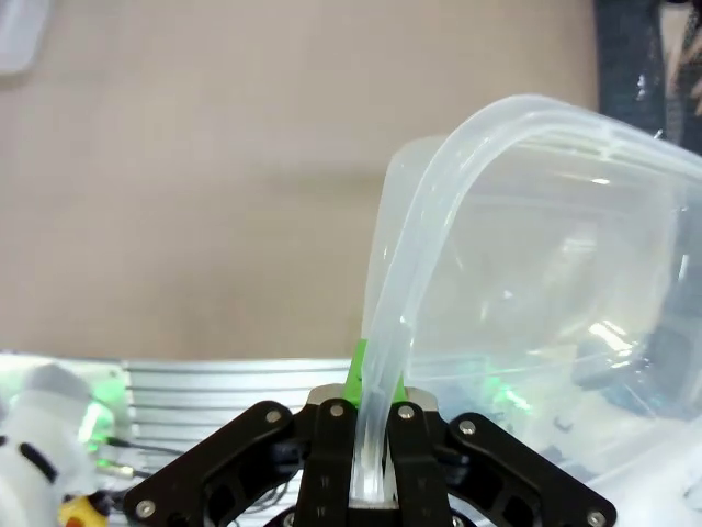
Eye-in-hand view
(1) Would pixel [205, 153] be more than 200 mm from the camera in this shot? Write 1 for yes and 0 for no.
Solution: 1
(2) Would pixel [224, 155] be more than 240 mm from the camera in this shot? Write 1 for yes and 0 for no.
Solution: 1
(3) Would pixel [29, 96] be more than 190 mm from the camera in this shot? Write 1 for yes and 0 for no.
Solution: 1
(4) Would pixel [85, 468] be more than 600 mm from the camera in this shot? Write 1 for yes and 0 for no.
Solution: 0
